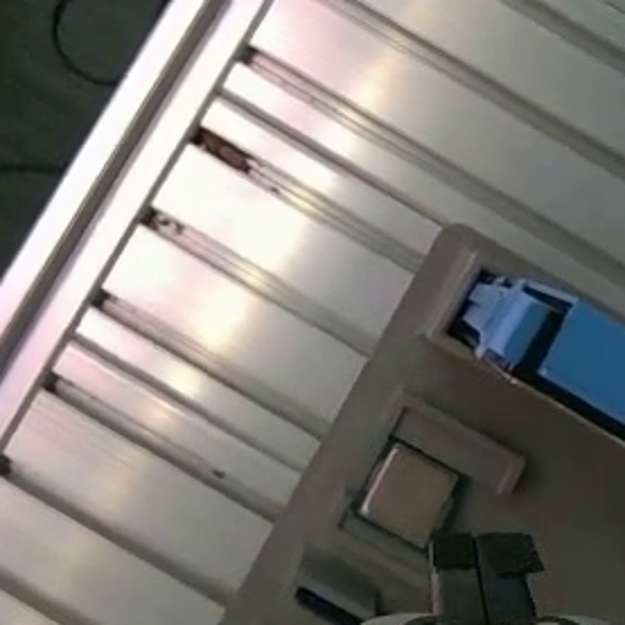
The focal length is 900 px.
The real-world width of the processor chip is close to 3.3 cm.
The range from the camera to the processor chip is 35.9 cm.
